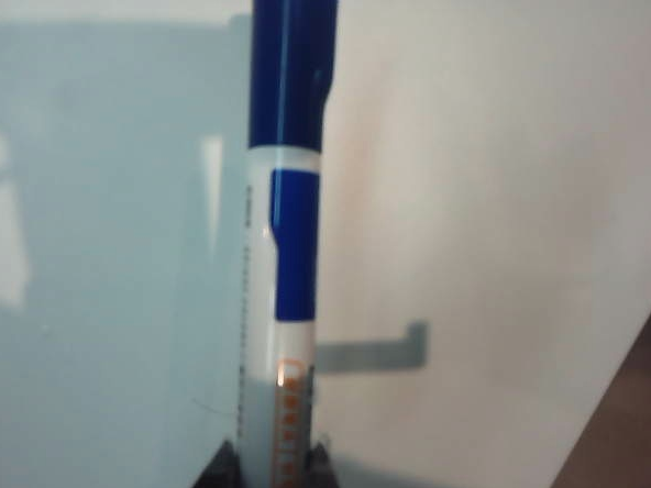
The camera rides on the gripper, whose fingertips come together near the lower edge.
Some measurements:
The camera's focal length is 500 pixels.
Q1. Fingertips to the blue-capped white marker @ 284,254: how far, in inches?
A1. Looks like 1.7 in.

